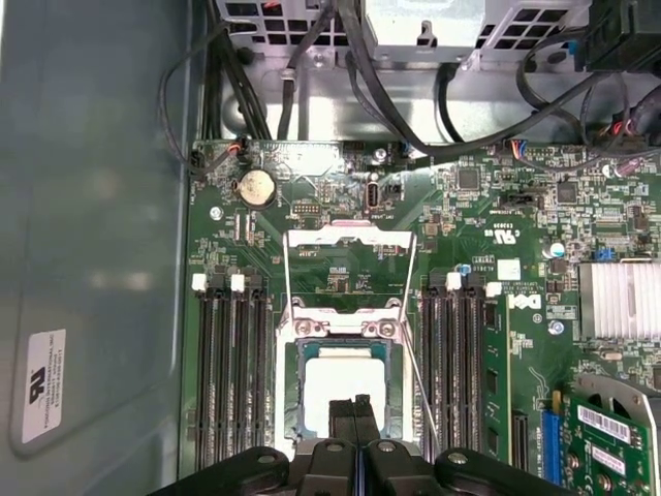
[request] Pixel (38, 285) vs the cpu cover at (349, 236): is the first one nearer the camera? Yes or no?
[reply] Yes
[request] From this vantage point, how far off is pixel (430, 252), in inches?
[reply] Looks like 9.3 inches.
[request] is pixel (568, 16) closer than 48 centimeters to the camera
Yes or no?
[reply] Yes
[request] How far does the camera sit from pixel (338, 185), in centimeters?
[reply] Looks like 23.8 centimeters.
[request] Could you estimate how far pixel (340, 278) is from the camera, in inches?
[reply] Pixel (340, 278) sits about 9.2 inches away.
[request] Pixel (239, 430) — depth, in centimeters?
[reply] The camera is 22.3 centimeters from pixel (239, 430).
